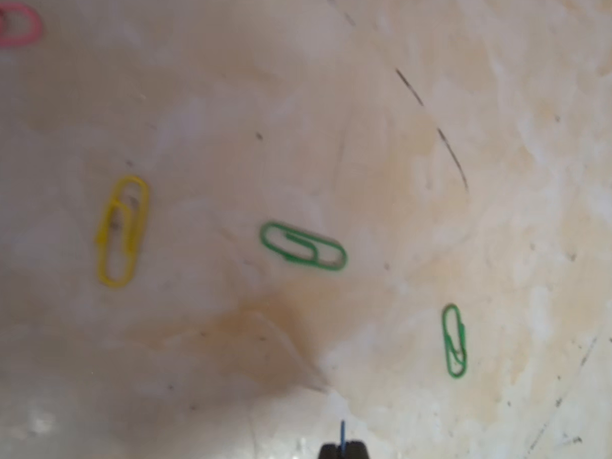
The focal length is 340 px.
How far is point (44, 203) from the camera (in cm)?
8.7
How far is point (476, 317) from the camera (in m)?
0.14
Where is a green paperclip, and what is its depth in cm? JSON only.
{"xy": [299, 237], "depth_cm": 11.0}
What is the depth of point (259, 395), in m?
0.11
